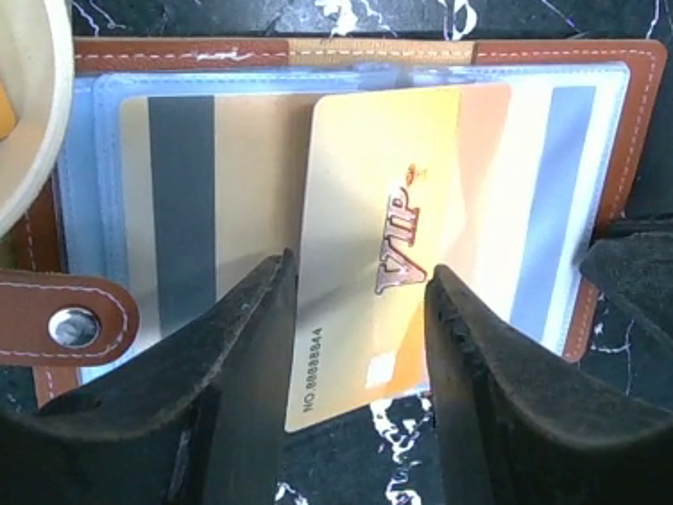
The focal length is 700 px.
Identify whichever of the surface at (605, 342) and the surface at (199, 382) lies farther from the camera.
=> the surface at (605, 342)
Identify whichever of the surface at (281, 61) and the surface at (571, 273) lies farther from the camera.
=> the surface at (571, 273)
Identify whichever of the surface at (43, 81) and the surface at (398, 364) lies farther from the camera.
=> the surface at (398, 364)
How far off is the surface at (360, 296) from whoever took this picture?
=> 16.6 centimeters
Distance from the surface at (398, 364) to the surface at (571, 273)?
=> 5.8 centimeters
